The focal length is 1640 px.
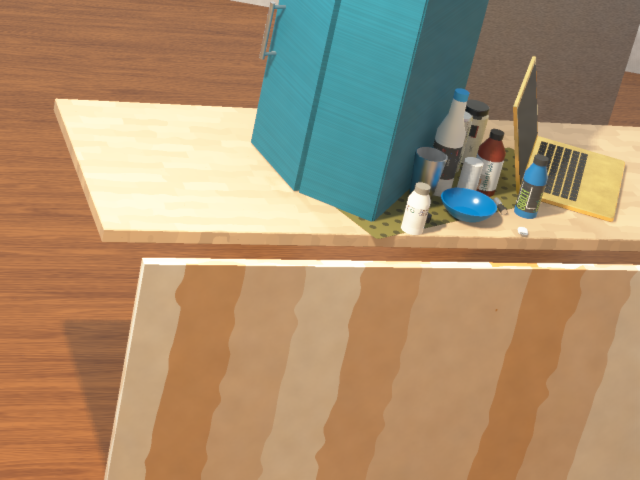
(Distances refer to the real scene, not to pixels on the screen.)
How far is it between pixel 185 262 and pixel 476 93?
250.3 centimetres

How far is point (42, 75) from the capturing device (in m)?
5.726

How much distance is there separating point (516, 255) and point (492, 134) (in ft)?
6.097

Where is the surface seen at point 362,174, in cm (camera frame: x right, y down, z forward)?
(8.5, -13.0, 326.9)

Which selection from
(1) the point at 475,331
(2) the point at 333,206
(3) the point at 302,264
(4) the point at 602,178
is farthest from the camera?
(4) the point at 602,178

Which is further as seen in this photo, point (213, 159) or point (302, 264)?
point (213, 159)

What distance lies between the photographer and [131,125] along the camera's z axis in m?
3.462

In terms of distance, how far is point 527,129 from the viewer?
362.5cm

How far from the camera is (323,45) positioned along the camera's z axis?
3.196 metres

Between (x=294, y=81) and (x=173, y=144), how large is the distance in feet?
0.995

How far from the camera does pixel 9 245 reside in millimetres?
4702

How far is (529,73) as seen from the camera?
11.926 feet

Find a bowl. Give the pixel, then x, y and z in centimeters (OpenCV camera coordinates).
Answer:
(468, 204), at (31.1, -7.4, 343.8)

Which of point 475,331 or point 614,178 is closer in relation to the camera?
point 475,331

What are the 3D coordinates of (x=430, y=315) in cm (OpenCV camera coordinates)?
(20.1, 13.7, 298.9)

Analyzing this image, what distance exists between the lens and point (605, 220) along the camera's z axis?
352.0cm

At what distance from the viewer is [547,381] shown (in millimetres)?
3163

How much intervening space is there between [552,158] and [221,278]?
3.842 feet

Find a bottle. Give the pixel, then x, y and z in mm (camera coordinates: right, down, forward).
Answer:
(417, 210), at (193, -59, 3262)
